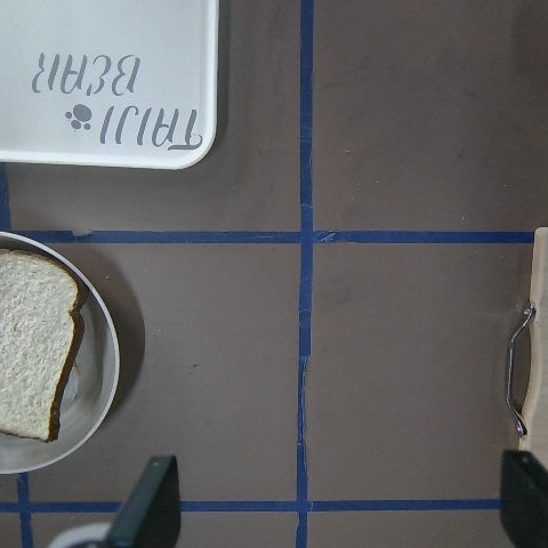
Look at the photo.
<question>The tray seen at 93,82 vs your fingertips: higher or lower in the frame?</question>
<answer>higher</answer>
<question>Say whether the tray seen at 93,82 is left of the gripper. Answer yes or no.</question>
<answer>yes</answer>
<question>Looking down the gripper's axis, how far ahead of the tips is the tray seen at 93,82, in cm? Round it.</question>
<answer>27 cm</answer>
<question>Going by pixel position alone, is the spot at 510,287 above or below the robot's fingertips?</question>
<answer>above</answer>
